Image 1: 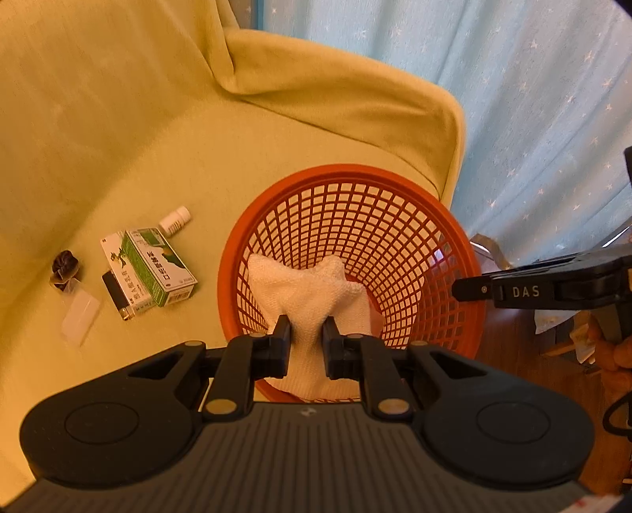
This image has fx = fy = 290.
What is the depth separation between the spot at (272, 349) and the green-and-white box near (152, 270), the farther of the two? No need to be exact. The range offset of the green-and-white box near (152, 270) beyond the spot at (272, 349) is 9 inches.
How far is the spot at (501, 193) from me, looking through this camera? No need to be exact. In this image, the depth of the spot at (501, 193) is roughly 25 inches.
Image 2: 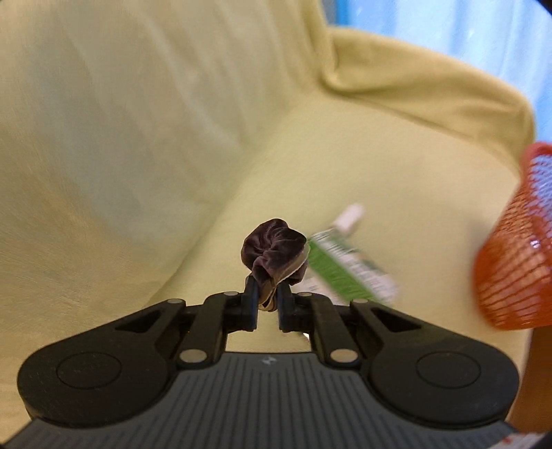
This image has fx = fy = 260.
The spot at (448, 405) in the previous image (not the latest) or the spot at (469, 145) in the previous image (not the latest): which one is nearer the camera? In the comparison between the spot at (448, 405) in the previous image (not the latest) and the spot at (469, 145) in the previous image (not the latest), the closer to the camera is the spot at (448, 405) in the previous image (not the latest).
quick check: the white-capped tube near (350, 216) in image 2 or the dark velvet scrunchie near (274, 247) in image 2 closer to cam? Looking at the white-capped tube near (350, 216) in image 2 and the dark velvet scrunchie near (274, 247) in image 2, what sits nearer the lens is the dark velvet scrunchie.
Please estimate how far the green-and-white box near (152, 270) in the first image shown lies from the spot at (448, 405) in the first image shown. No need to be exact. As the crow flies, the green-and-white box near (152, 270) in the first image shown to the spot at (448, 405) in the first image shown is 14 inches.
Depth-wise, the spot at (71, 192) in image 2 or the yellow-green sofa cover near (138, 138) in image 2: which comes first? The spot at (71, 192) in image 2 and the yellow-green sofa cover near (138, 138) in image 2 differ in depth, and the closer of them is the spot at (71, 192) in image 2.
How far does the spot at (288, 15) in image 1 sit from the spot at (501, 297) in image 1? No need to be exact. The estimated distance from the spot at (288, 15) in image 1 to the spot at (501, 297) in image 1 is 27 inches.
